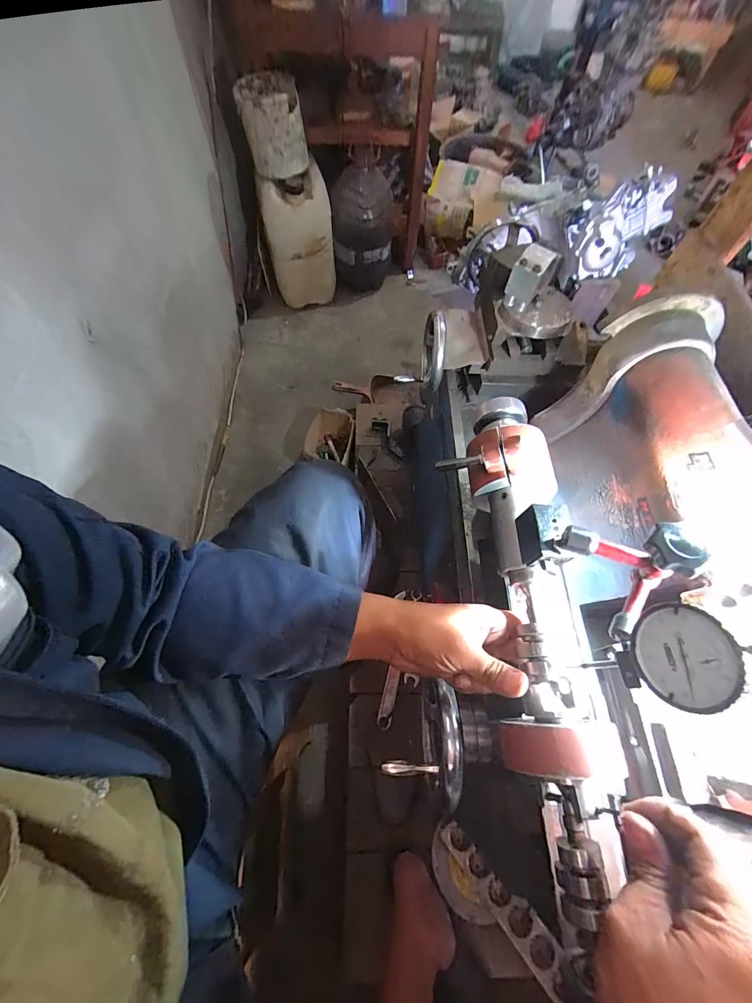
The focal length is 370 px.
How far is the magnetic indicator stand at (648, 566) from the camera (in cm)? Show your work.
Edges: (531, 562), (707, 562)
Real span ≈ 13.2 cm
Span in pixels = 707 - 531 = 176 px
Depth = focal length * real span / span in pixels = 370 * 13.2 / 176 = 27.8 cm
